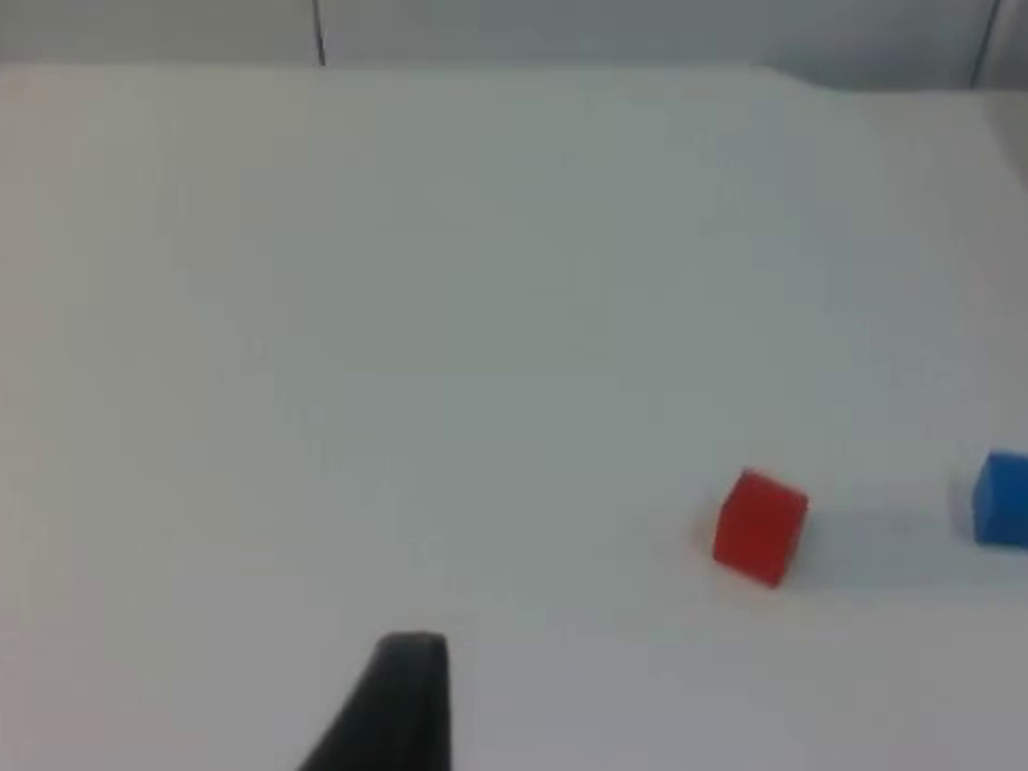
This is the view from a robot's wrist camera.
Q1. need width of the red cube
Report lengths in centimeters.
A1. Approx. 3.2 centimeters.

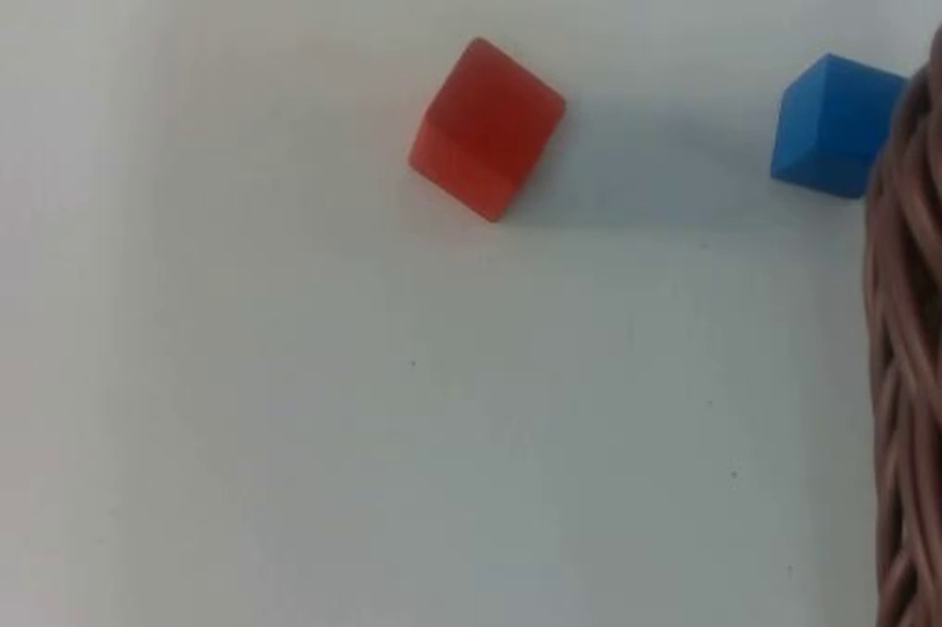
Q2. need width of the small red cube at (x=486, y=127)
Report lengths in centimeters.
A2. Approx. 3.0 centimeters.

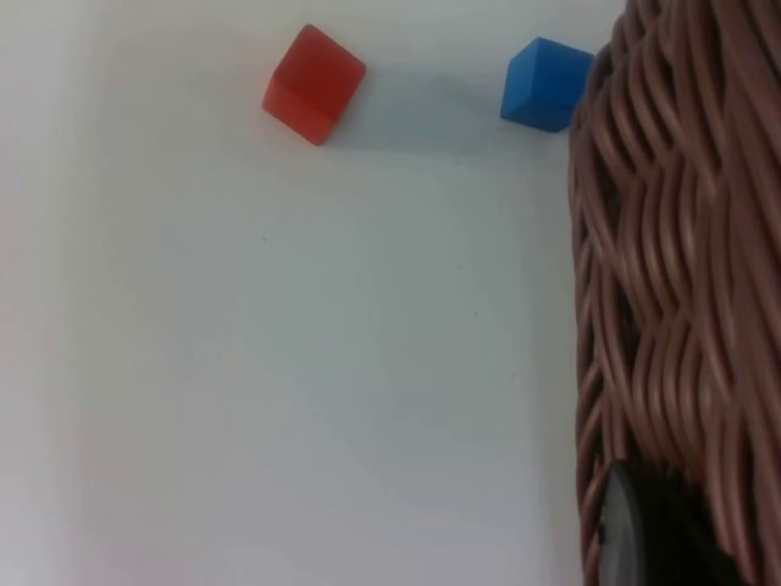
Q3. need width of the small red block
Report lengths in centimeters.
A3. Approx. 3.0 centimeters.

